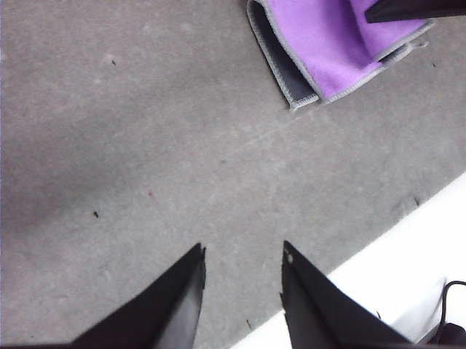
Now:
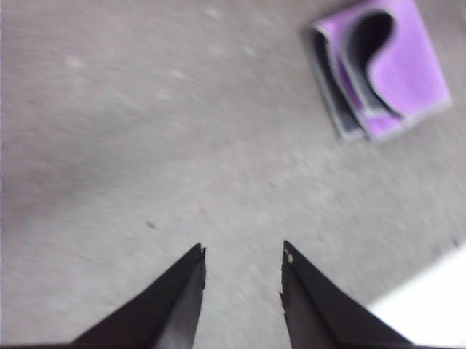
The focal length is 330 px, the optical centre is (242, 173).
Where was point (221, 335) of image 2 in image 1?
hidden
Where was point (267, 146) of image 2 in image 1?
[213, 123]
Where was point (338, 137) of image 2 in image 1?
[287, 107]
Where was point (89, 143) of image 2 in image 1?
[25, 137]
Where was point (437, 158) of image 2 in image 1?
[392, 118]
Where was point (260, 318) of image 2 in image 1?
[221, 292]
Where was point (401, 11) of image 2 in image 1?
out of view
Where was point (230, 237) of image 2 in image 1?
[183, 217]
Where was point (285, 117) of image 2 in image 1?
[229, 91]
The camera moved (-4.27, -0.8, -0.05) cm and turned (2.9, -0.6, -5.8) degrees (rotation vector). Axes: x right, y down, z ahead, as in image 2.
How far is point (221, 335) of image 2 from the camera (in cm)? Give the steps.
In image 1: hidden, so can't triangulate
Estimated depth ≈ 28.0 cm
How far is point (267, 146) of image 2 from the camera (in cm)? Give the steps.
In image 1: (213, 123)
Lens distortion: small
With the camera's turn undone = (213, 123) rotated by (-2.9, 0.6, 5.8) degrees = (221, 138)
Disparity in x = 221 − 267 = -46 px
Pixels from centre = 221 − 242 = -21 px
Depth = (focal length × move right − pixels from centre × move ahead) ÷ disparity = (330 × (-4.27) − (-21) × (-0.05)) ÷ (-46) = (-1409.1 − 1.05) ÷ (-46) = -1410.15 ÷ (-46) = 30.7 cm
